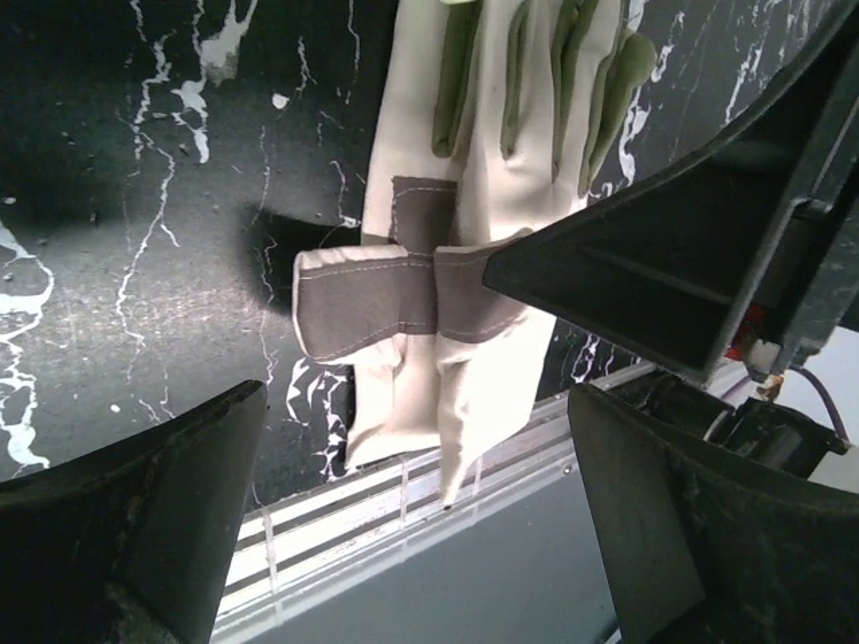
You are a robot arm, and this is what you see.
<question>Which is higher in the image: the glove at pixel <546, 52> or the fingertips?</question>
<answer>In the image, the glove at pixel <546, 52> appears higher than the fingertips.</answer>
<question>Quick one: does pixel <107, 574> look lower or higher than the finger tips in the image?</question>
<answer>In the image, pixel <107, 574> appears lower than the finger tips.</answer>
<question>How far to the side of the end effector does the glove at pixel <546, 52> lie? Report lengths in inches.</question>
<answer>Taken left-right from the claw, the glove at pixel <546, 52> is located 2.2 inches right.</answer>
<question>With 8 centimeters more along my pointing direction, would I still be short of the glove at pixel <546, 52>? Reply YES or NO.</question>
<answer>YES</answer>
